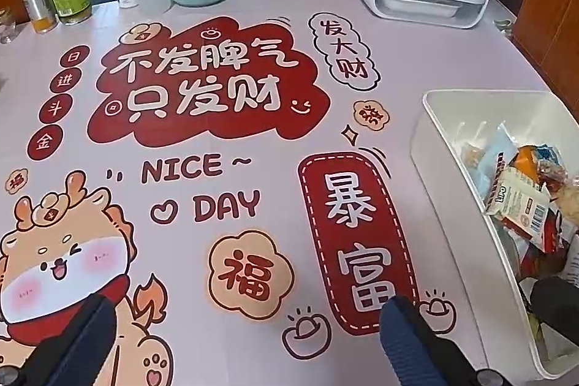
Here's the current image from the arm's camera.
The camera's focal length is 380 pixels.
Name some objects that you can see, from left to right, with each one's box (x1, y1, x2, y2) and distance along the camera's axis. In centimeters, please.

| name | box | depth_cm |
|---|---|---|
| snack packet | [460, 142, 485, 170] | 40.8 |
| snack packet | [471, 124, 518, 202] | 34.6 |
| snack packet | [486, 167, 550, 244] | 26.6 |
| snack packet | [510, 145, 541, 186] | 30.8 |
| snack packet | [532, 204, 564, 255] | 25.0 |
| snack packet | [533, 145, 562, 166] | 36.7 |

